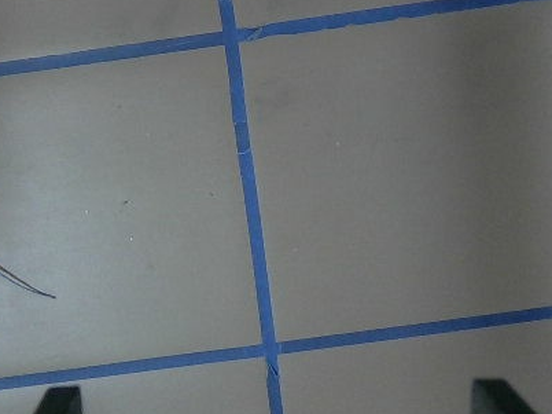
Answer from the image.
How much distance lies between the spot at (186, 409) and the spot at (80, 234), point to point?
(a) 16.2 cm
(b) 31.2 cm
(a)
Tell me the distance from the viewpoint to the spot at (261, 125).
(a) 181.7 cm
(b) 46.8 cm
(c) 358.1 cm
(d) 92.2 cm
(b)
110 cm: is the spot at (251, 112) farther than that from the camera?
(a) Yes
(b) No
(b)
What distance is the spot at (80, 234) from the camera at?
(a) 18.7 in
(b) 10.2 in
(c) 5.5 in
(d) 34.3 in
(a)
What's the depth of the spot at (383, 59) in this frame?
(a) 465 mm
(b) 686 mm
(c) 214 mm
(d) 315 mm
(a)
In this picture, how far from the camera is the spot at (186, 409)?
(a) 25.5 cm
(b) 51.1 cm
(b)
